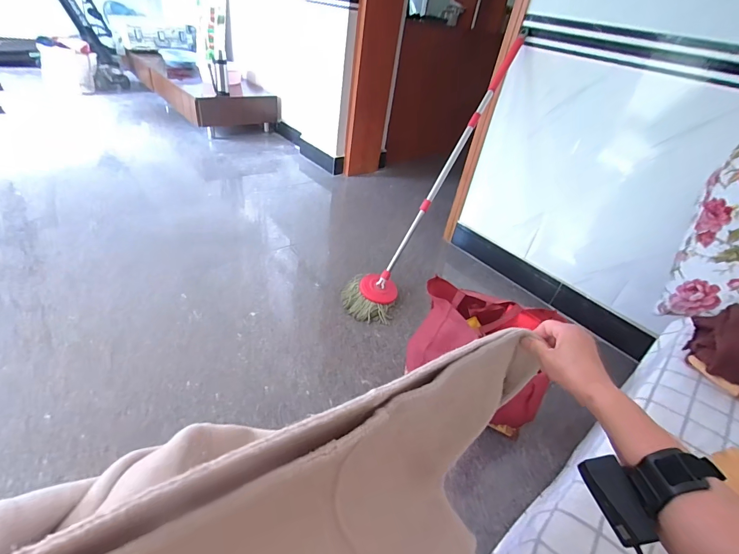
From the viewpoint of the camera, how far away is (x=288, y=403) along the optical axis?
1106mm

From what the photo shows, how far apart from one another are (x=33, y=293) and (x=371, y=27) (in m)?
2.260

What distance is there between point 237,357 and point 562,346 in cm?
103.8

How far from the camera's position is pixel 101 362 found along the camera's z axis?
3.770 feet

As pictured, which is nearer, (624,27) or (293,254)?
(624,27)

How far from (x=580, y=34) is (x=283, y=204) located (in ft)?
5.250

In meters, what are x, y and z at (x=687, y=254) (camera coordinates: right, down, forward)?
(1.022, -0.073, 1.180)

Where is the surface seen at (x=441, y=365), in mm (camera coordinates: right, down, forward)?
(67, 82, 340)

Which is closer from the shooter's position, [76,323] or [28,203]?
[76,323]

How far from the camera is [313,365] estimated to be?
1.229 m

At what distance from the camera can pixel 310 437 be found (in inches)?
8.61

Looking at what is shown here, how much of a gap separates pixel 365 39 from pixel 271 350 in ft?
6.862

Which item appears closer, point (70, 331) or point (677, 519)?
point (677, 519)

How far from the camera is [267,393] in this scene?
1.120m

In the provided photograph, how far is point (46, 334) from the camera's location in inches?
47.00

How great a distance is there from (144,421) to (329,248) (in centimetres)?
115.0

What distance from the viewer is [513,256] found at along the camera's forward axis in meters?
1.904

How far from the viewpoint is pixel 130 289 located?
142.6 centimetres

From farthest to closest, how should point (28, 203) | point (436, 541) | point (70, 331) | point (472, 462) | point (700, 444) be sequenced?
point (28, 203)
point (70, 331)
point (472, 462)
point (700, 444)
point (436, 541)

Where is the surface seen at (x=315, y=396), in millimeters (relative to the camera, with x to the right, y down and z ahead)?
(-167, 372, 1143)

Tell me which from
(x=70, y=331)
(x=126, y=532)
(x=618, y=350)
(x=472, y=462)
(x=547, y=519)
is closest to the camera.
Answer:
(x=126, y=532)

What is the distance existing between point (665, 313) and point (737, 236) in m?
0.292

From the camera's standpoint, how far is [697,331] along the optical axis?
102.1 cm
